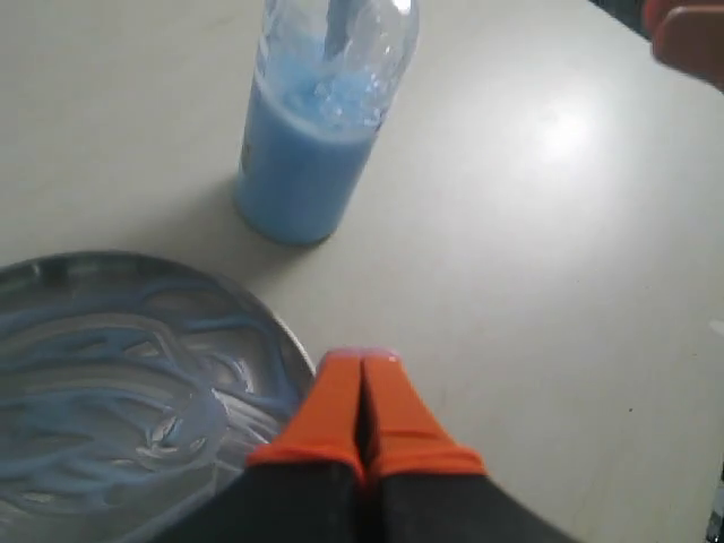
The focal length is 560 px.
[request] Find the distance between the plate @ (125, 386) and the camera. Answer in inches.
[reply] 13.1 inches
[request] Which one is deeper in the image, pixel (558, 509) or the bottle @ (316, 126)?
[reply] pixel (558, 509)
[request] What's the camera's distance to pixel (697, 472), in inches?
[reply] 16.1 inches
[request] Calculate the distance from the bottle @ (316, 126) to the plate @ (125, 386). Answer in inches.
[reply] 7.5 inches
[request] Can you tell me whether pixel (321, 164) or pixel (614, 177) is closer to the camera?
[reply] pixel (321, 164)
[request] Give me the depth of pixel (27, 405). Answer in inches.
[reply] 12.4 inches
